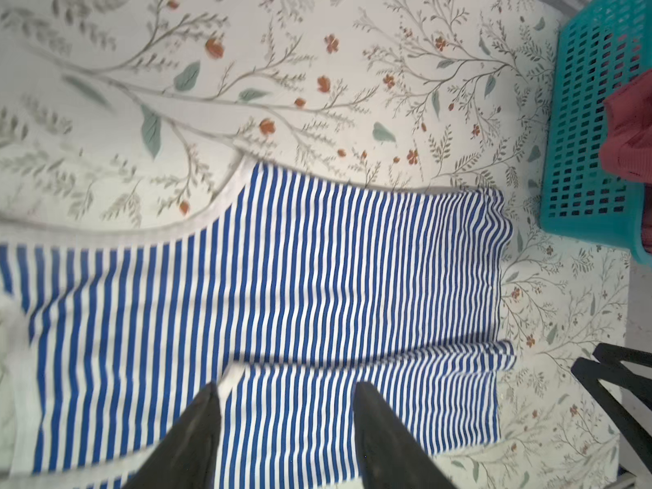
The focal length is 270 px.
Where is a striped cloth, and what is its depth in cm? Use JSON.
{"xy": [315, 274], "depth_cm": 26.9}
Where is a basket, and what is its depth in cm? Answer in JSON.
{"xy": [578, 214], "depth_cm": 33.7}
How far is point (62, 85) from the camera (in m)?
0.199
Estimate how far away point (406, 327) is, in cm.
30.8
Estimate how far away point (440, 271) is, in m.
0.322
